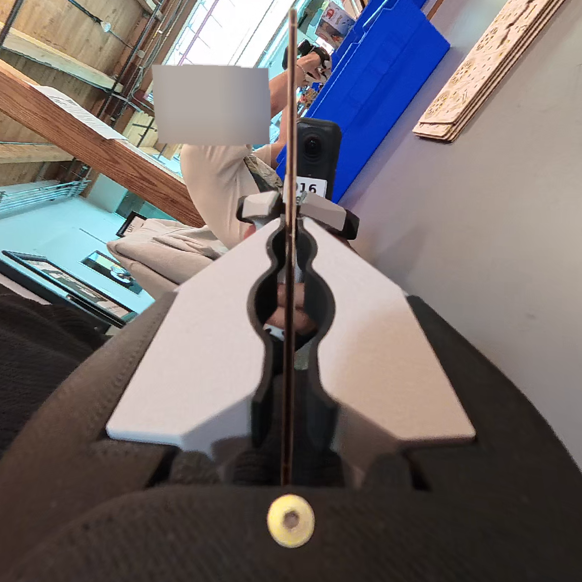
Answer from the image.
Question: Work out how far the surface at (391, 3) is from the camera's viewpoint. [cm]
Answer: about 49.5 cm

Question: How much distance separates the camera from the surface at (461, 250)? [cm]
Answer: about 23.8 cm

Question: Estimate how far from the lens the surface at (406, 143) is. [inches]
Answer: about 17.0 in

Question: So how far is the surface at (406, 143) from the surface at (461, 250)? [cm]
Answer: about 24.5 cm

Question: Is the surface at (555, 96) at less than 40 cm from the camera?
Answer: yes

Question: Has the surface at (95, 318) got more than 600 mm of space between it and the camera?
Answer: yes

